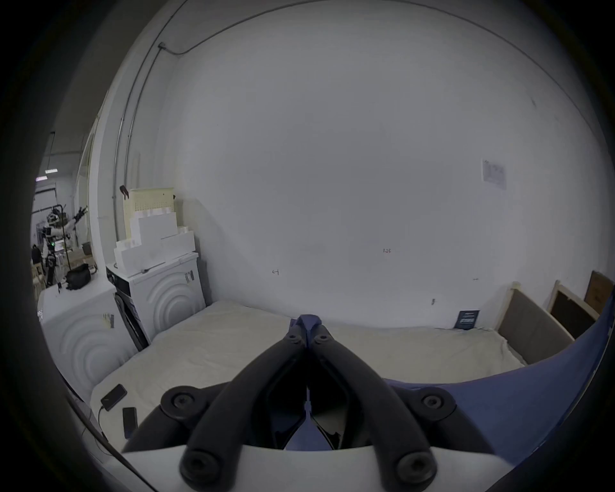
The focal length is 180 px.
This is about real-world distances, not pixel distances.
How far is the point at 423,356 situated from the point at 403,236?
625 mm

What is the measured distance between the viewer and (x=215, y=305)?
3.592 feet

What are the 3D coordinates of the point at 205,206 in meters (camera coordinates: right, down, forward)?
(-0.745, -0.291, 1.184)

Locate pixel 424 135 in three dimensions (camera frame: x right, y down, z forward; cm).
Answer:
(60.9, -58.2, 70.7)

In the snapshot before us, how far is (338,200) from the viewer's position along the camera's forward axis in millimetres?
922

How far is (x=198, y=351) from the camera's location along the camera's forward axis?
2.250 feet

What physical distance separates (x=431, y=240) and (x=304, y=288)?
78.0 centimetres

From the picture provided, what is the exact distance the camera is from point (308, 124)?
870mm

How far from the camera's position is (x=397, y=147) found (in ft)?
2.528

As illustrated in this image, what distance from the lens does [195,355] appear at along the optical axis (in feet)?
2.159

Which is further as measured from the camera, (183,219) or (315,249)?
(183,219)

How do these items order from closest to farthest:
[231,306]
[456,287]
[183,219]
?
[456,287]
[231,306]
[183,219]

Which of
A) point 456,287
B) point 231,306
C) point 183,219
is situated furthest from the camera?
point 183,219

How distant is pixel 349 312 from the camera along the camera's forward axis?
3.371ft

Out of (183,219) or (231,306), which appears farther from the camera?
(183,219)

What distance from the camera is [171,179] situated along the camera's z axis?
4.134ft

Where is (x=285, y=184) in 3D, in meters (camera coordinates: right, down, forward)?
(-0.122, -0.348, 0.983)

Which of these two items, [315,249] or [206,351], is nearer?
[206,351]

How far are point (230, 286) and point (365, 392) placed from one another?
4.509 feet

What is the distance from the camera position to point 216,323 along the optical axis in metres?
0.917

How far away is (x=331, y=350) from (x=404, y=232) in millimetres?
926

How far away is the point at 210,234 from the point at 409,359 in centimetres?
145.7

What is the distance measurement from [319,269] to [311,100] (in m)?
0.994
